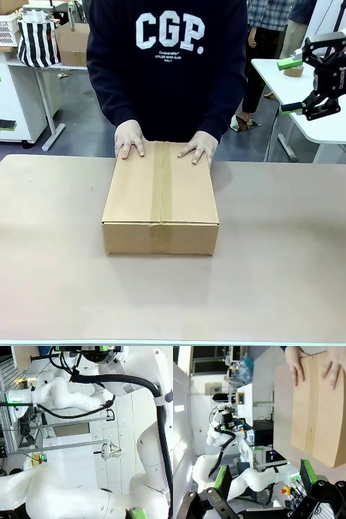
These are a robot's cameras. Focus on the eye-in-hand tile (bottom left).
Question: What's the distance between the point at (24, 489) and the point at (19, 443), in m?
Answer: About 1.20 m.

Question: The point at (55, 397) and the point at (24, 489): which one is nearer to the camera?
Answer: The point at (24, 489).

Question: The point at (21, 485) and the point at (56, 449): which one is nearer to the camera?
Answer: The point at (21, 485).

